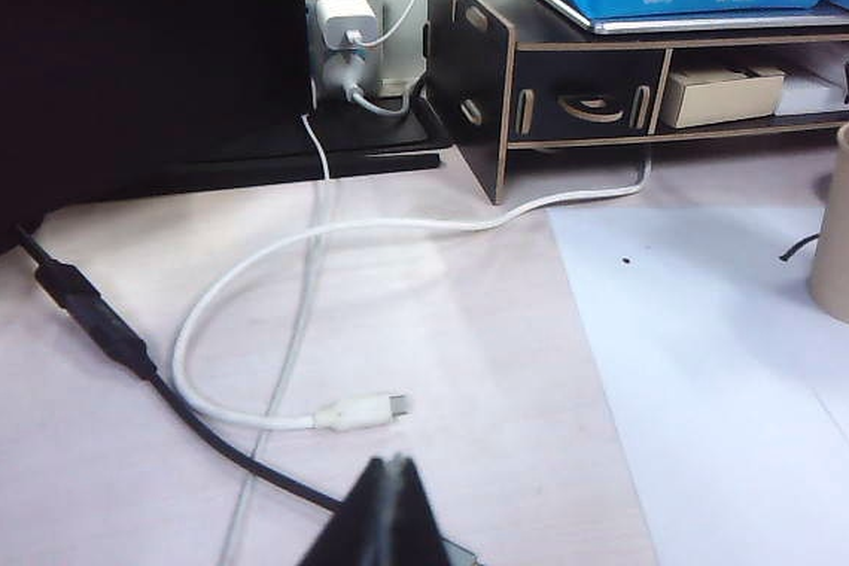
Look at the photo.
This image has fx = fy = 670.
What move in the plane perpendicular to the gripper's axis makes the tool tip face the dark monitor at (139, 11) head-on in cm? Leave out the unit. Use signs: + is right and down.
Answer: [-15.2, -0.3]
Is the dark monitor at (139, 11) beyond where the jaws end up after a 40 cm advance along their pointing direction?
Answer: no
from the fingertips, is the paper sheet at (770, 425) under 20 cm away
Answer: no
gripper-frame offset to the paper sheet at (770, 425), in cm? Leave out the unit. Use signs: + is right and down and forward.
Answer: [14.5, 15.0, 15.4]
